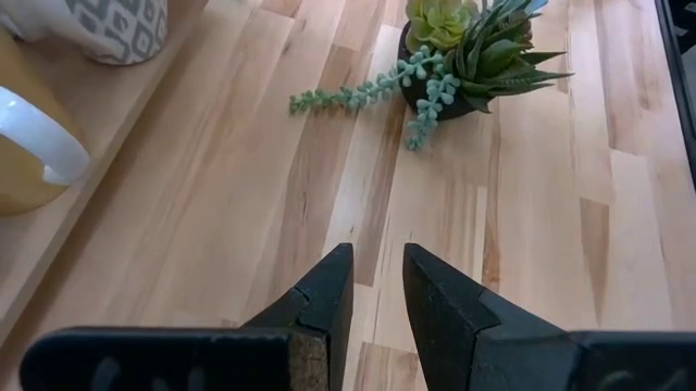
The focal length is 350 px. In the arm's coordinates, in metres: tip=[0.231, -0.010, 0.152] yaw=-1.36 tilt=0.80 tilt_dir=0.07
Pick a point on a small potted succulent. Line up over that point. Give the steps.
Small potted succulent: pixel (468, 63)
Spot straight below the gripper: (331, 319)
Gap right in the image ≈ 0.090 m
Gap up in the image ≈ 0.176 m
Image right, in the arm's axes = (cos(yaw), sin(yaw)) = (cos(-1.36), sin(-1.36)) = (0.209, -0.978)
Image up, in the arm's axes = (-sin(yaw), cos(yaw)) = (0.978, 0.209)
Move = gap right × image right + gap up × image up = 0.090 × (0.209, -0.978) + 0.176 × (0.978, 0.209) = (0.191, -0.051) m
Target = tip + move = (0.231, -0.010) + (0.191, -0.051) = (0.422, -0.061) m
Length of the move = √(0.191² + (-0.051)²) = 0.198 m
Lined up already (within 0.02 m)? 0.198 ≥ 0.02, so no
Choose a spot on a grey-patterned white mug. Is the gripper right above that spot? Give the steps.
Grey-patterned white mug: pixel (114, 27)
Spot straight below the gripper: (331, 319)
Gap right in the image ≈ -0.151 m
Gap up in the image ≈ 0.161 m
Image right, in the arm's axes = (cos(yaw), sin(yaw)) = (cos(-1.36), sin(-1.36)) = (0.209, -0.978)
Image up, in the arm's axes = (-sin(yaw), cos(yaw)) = (0.978, 0.209)
Move = gap right × image right + gap up × image up = -0.151 × (0.209, -0.978) + 0.161 × (0.978, 0.209) = (0.126, 0.181) m
Target = tip + move = (0.231, -0.010) + (0.126, 0.181) = (0.357, 0.171) m
Length of the move = √(0.126² + 0.181²) = 0.221 m
Lined up (within 0.02 m)? 0.221 ≥ 0.02, so no
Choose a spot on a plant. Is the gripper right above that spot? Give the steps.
Plant: pixel (440, 17)
Spot straight below the gripper: (331, 319)
Gap right in the image ≈ 0.075 m
Gap up in the image ≈ 0.228 m
Image right, in the arm's axes = (cos(yaw), sin(yaw)) = (cos(-1.36), sin(-1.36)) = (0.209, -0.978)
Image up, in the arm's axes = (-sin(yaw), cos(yaw)) = (0.978, 0.209)
Move = gap right × image right + gap up × image up = 0.075 × (0.209, -0.978) + 0.228 × (0.978, 0.209) = (0.239, -0.026) m
Target = tip + move = (0.231, -0.010) + (0.239, -0.026) = (0.470, -0.036) m
Length of the move = √(0.239² + (-0.026)²) = 0.240 m
Lined up (within 0.02 m)? 0.240 ≥ 0.02, so no
